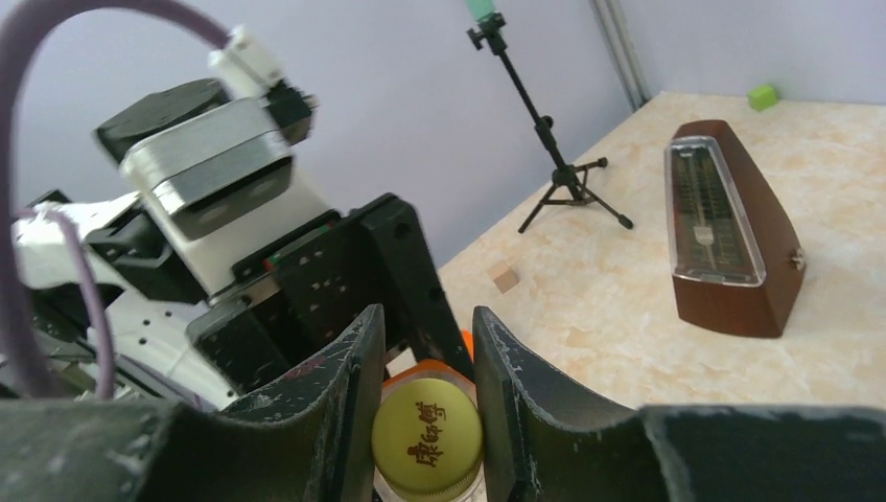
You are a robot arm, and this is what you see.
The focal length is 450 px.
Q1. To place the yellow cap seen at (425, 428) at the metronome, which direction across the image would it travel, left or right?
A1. Right.

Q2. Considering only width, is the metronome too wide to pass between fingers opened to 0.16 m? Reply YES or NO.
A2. NO.

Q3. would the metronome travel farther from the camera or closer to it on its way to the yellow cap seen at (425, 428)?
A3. Closer.

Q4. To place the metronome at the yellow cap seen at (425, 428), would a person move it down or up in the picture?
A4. Down.

